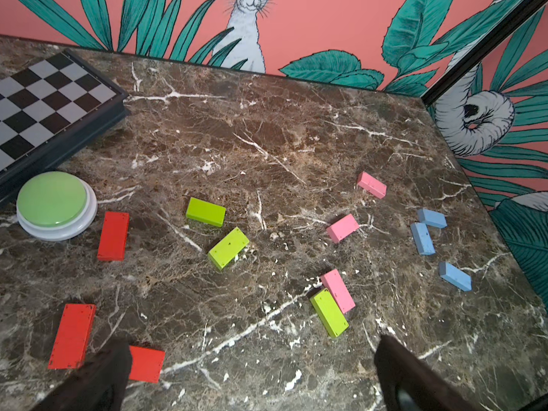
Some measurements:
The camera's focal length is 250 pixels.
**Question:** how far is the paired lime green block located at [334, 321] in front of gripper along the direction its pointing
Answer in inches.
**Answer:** 8.0 inches

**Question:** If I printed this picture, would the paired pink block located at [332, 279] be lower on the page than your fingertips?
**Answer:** nope

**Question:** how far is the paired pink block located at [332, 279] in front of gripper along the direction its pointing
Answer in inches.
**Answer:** 10.0 inches

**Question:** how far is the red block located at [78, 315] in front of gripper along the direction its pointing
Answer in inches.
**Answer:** 5.7 inches

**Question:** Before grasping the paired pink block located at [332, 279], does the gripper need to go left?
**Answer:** nope

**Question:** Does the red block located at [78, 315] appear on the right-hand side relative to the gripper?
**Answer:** nope

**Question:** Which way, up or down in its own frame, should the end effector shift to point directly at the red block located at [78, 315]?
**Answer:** down

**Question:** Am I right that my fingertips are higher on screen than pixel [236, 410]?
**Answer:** yep

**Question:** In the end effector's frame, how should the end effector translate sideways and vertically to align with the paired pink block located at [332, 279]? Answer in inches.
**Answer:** 5.2 inches right, 7.8 inches down

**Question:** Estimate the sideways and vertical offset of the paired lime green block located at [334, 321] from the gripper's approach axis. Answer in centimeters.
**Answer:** 12.5 centimeters right, 23.0 centimeters down

